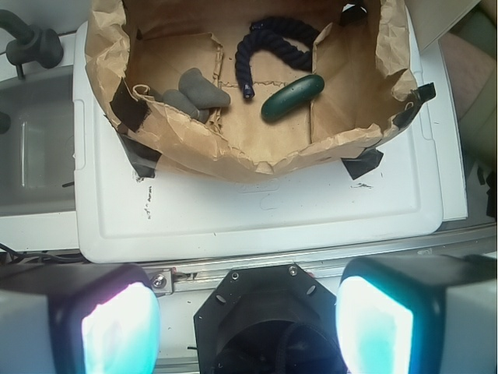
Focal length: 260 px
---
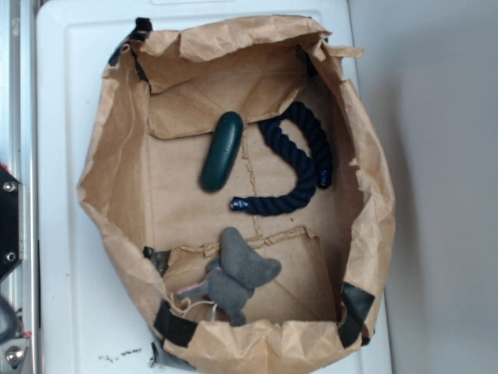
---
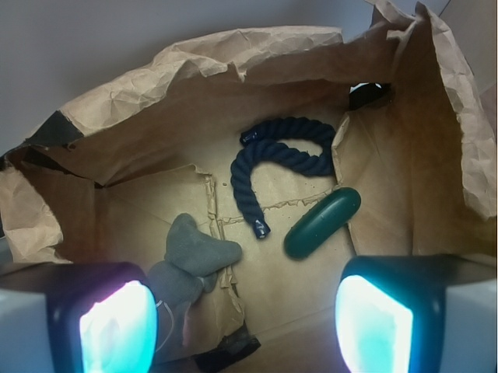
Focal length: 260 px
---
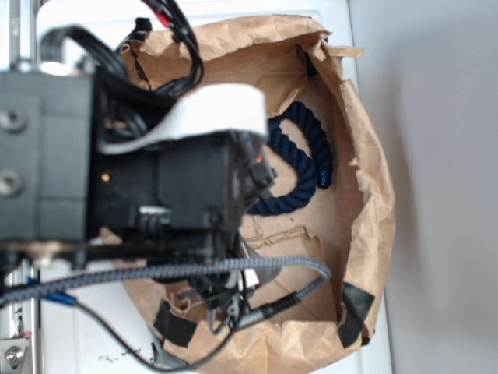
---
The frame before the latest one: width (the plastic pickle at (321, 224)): 2.5 cm
